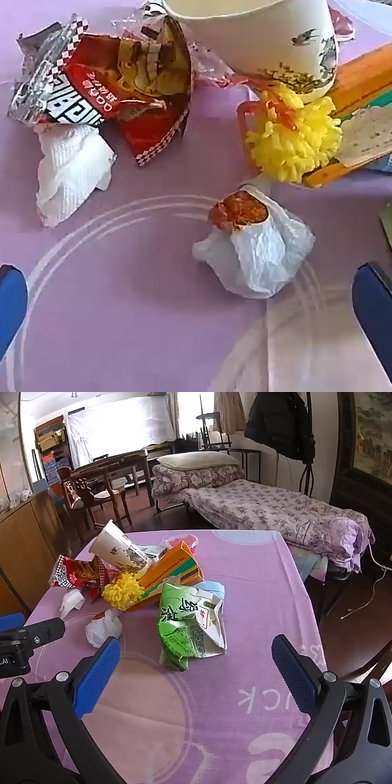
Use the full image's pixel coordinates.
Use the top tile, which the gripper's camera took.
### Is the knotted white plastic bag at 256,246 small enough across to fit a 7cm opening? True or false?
True

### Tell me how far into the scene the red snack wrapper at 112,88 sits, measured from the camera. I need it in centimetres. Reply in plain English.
Estimated at 19.7cm.

